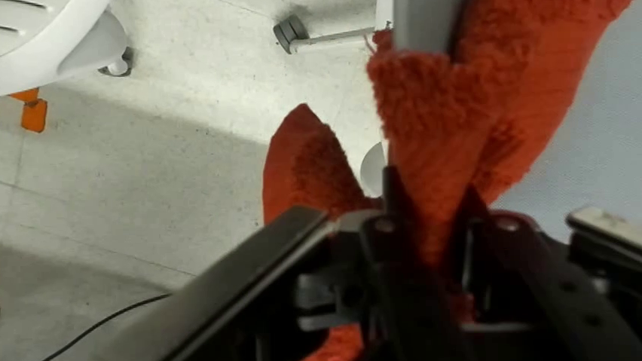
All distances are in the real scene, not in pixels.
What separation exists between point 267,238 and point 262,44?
1037 mm

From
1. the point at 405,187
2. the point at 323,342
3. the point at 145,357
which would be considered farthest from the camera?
the point at 405,187

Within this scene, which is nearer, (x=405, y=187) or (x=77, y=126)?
(x=405, y=187)

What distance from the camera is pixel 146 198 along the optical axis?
1222mm

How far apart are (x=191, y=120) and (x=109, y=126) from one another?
0.563 ft

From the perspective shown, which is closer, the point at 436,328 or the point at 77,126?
the point at 436,328

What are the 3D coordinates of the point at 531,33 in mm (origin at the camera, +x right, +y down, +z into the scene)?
(58, -41, 149)

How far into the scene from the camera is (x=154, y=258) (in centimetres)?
127.1

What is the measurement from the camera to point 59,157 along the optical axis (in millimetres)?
1189

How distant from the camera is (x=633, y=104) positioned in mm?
603

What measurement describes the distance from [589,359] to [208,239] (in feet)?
4.00

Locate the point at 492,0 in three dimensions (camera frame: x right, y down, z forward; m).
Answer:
(0.047, -0.050, 0.149)

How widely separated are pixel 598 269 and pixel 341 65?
3.408ft

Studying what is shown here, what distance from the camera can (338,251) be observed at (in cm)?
12.1

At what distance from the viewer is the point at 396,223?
129 mm

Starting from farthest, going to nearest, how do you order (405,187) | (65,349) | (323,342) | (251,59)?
(65,349) > (251,59) > (405,187) > (323,342)

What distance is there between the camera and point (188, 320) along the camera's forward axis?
93 millimetres

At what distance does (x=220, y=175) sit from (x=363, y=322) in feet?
3.62

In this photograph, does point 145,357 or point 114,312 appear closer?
point 145,357

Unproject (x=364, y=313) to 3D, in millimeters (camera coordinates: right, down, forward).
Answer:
(10, 30, 126)

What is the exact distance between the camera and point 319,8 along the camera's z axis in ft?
3.56

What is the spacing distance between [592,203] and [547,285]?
0.62 meters

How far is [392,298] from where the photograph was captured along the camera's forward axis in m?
0.09
